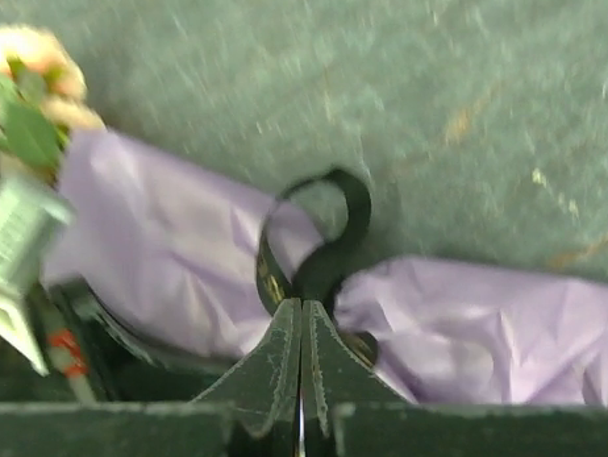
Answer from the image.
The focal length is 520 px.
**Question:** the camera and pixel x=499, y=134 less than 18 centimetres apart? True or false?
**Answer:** false

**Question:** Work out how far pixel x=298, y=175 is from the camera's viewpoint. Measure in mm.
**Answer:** The depth is 347 millimetres.

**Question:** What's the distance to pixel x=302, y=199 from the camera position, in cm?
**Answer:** The camera is 34.3 centimetres from pixel x=302, y=199.

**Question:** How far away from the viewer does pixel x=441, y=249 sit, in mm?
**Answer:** Pixel x=441, y=249 sits about 305 millimetres away.

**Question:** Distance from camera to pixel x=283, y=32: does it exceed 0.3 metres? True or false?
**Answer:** true

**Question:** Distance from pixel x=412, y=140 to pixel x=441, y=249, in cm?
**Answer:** It's about 7.1 centimetres.

